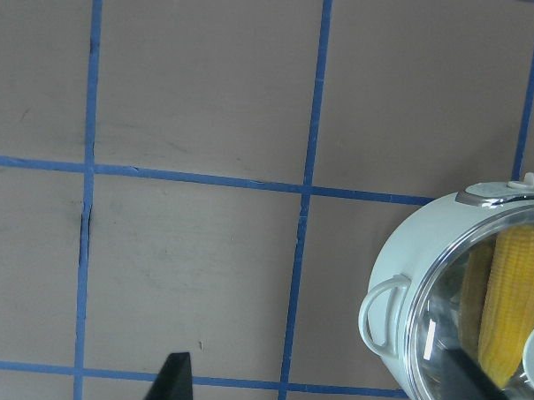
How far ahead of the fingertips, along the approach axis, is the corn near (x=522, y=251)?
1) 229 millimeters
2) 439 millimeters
1) 229 millimeters
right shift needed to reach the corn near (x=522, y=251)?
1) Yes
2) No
1) Yes
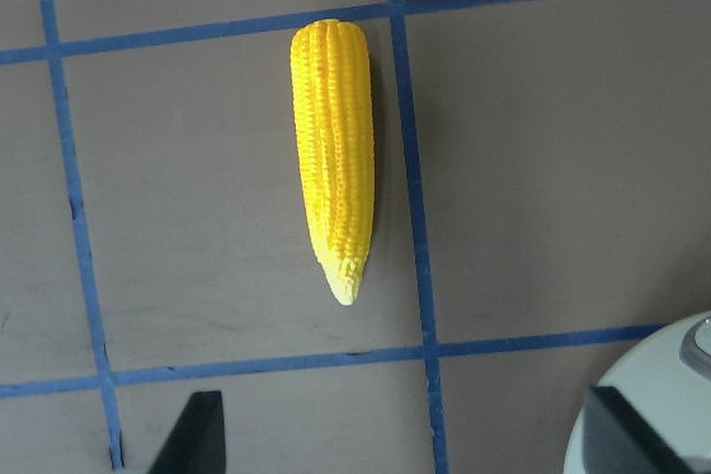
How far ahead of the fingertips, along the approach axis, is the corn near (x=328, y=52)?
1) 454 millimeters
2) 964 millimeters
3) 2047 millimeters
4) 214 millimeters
4) 214 millimeters
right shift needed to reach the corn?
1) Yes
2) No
2) No
